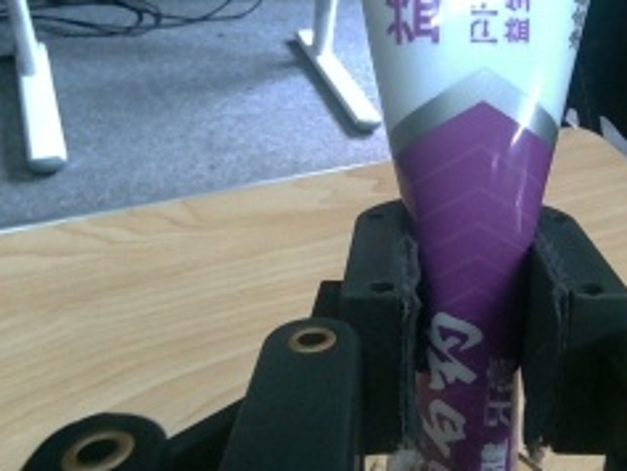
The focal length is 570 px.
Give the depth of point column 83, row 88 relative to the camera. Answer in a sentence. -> The depth is 1.533 metres.
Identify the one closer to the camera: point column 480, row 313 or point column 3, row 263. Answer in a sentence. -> The closer one is point column 480, row 313.
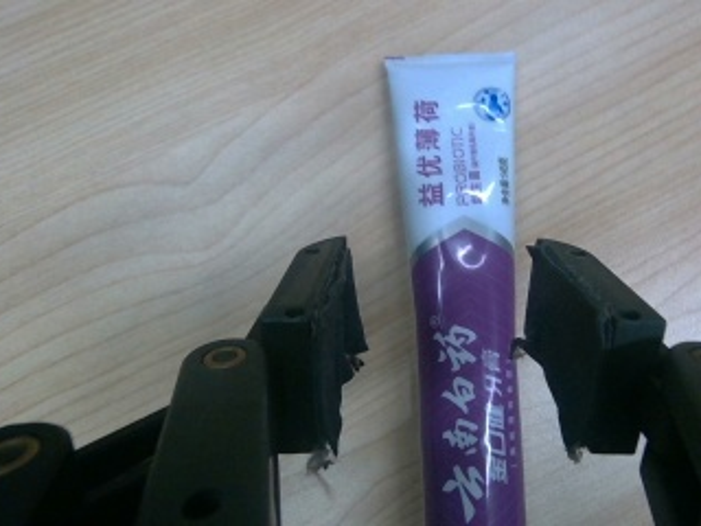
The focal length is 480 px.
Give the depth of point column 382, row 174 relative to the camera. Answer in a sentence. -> The depth is 0.169 metres.
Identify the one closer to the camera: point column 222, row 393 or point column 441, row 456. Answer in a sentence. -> The closer one is point column 222, row 393.
